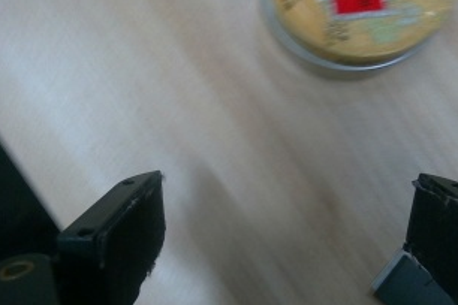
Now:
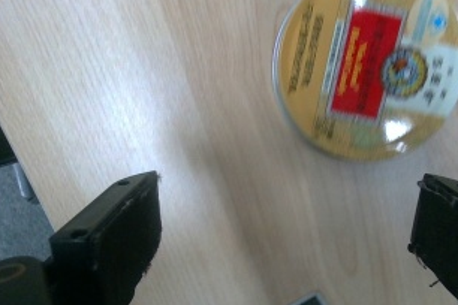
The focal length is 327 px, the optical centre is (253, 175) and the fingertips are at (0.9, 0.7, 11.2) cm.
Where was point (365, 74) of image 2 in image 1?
out of view
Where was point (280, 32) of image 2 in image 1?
out of view
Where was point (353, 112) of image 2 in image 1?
[362, 11]
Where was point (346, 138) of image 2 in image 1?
[364, 35]
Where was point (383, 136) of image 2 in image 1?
[403, 22]
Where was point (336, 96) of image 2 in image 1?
[337, 1]
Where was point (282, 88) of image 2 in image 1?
[275, 8]
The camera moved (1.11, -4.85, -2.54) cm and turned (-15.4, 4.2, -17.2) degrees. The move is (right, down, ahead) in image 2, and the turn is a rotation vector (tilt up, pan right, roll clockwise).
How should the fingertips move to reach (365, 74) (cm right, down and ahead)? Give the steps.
Match in image 1: out of view, so can't triangulate
Depth by eye: about 11.8 cm
Right of the camera = (x - centre x) * depth / focal length = (365 - 253) * 11.8 / 327 = 4.0 cm
Down from the camera = (y - centre y) * depth / focal length = (74 - 175) * 11.8 / 327 = -3.6 cm
From the fingertips = (right, down, depth) - fingertips = (4.0, -3.6, 11.8) - (0.9, 0.7, 11.2) = (3.1, -4.3, 0.6) cm
Between the fingers? no
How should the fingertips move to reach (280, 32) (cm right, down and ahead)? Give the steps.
Match in image 1: out of view, so can't triangulate
Depth by eye: about 11.9 cm
Right of the camera = (x - centre x) * depth / focal length = (280 - 253) * 11.9 / 327 = 1.0 cm
Down from the camera = (y - centre y) * depth / focal length = (32 - 175) * 11.9 / 327 = -5.2 cm
From the fingertips = (right, down, depth) - fingertips = (1.0, -5.2, 11.9) - (0.9, 0.7, 11.2) = (0.1, -5.9, 0.7) cm
Between the fingers? no
